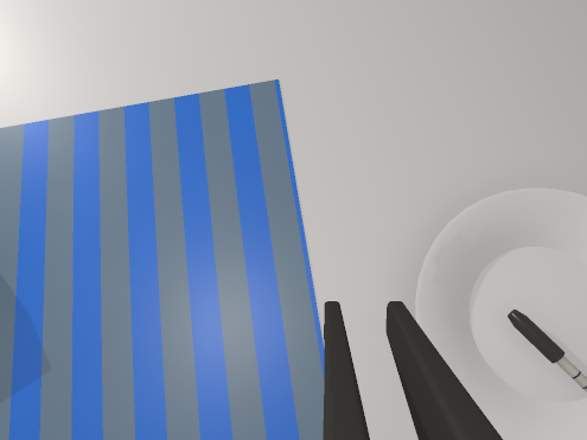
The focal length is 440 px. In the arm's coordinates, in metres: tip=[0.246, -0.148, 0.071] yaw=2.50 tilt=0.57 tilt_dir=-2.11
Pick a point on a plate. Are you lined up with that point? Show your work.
Plate: at (580, 307)
Where the gripper would land: (349, 326)
Offset right in the image: about 0.149 m
Offset up in the image: about 0.011 m
Image right, in the arm's axes = (cos(yaw), sin(yaw)) = (cos(2.50), sin(2.50)) = (-0.801, 0.598)
Image up, in the arm's axes = (-sin(yaw), cos(yaw)) = (-0.598, -0.801)
Move = offset right * image right + offset up * image up = 0.149 * (-0.801, 0.598) + 0.011 * (-0.598, -0.801) = (-0.126, 0.080) m
Goal = tip + move = (0.246, -0.148) + (-0.126, 0.080) = (0.120, -0.068) m
Distance to move = sqrt((-0.126)^2 + 0.080^2) = 0.149 m
Lined up (within 0.02 m)? 0.149 >= 0.02, so no
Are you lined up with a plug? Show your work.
Plug: at (552, 351)
Where the gripper would land: (349, 326)
Offset right in the image: about 0.121 m
Offset up in the image: about -0.015 m
Image right, in the arm's axes = (cos(yaw), sin(yaw)) = (cos(2.50), sin(2.50)) = (-0.801, 0.598)
Image up, in the arm's axes = (-sin(yaw), cos(yaw)) = (-0.598, -0.801)
Move = offset right * image right + offset up * image up = 0.121 * (-0.801, 0.598) + (-0.015) * (-0.598, -0.801) = (-0.088, 0.084) m
Goal = tip + move = (0.246, -0.148) + (-0.088, 0.084) = (0.158, -0.064) m
Distance to move = sqrt((-0.088)^2 + 0.084^2) = 0.122 m
Lined up (within 0.02 m)? 0.122 >= 0.02, so no
